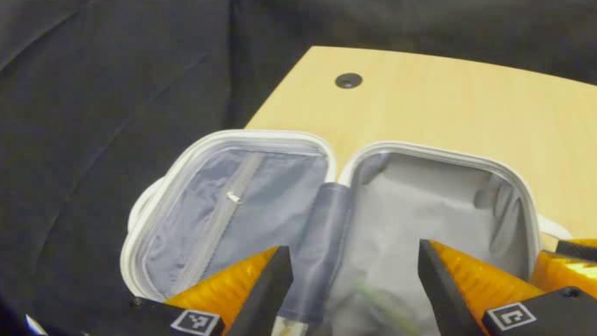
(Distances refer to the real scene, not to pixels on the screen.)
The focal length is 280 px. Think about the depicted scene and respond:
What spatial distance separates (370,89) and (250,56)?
0.70 meters

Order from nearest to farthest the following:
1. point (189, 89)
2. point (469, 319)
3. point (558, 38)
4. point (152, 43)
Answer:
point (469, 319)
point (558, 38)
point (152, 43)
point (189, 89)

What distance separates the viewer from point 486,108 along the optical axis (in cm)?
44.3

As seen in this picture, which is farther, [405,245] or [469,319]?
[405,245]

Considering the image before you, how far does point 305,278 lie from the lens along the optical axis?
0.26 metres

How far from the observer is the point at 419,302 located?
0.27m

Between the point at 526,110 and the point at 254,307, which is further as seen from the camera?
the point at 526,110

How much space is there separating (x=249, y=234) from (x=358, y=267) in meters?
0.14

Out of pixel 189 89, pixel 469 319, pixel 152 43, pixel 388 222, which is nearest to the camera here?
pixel 469 319

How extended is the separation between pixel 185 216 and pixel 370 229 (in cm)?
25.7

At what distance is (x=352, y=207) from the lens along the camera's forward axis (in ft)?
1.13

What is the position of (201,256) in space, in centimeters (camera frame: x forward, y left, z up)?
(33.3, 12.9, -13.2)

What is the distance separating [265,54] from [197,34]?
0.30 meters

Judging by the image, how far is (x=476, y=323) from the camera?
6.7 cm

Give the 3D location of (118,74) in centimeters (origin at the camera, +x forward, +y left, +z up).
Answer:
(65.3, 55.1, 27.9)

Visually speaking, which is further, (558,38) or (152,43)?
(152,43)

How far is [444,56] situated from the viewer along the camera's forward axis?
2.315 feet

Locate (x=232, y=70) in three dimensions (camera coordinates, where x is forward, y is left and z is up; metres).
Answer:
(1.104, 0.300, 0.458)

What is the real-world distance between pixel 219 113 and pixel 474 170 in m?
1.04

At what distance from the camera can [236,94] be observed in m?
1.19

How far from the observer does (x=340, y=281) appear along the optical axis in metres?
0.31

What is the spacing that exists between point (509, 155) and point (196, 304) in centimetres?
48.2

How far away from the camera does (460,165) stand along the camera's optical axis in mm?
306
